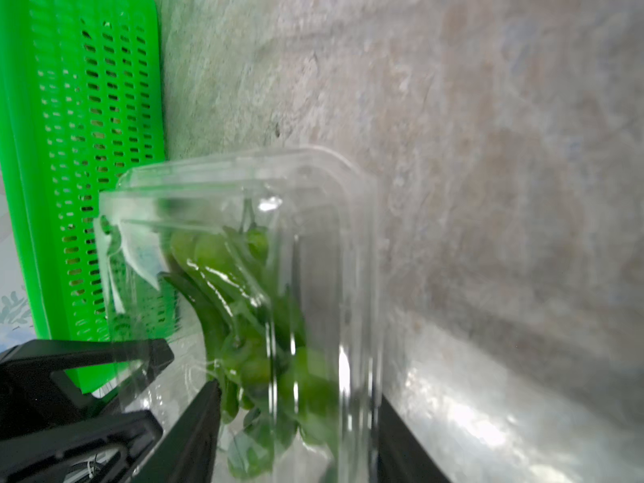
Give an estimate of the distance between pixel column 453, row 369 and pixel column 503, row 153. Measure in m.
0.078
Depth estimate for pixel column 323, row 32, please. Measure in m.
0.128
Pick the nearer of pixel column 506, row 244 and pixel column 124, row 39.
pixel column 506, row 244
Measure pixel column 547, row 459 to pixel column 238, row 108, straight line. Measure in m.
0.210
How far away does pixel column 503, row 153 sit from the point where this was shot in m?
0.097
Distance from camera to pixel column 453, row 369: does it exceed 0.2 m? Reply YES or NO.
NO.
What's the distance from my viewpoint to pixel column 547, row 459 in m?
0.101
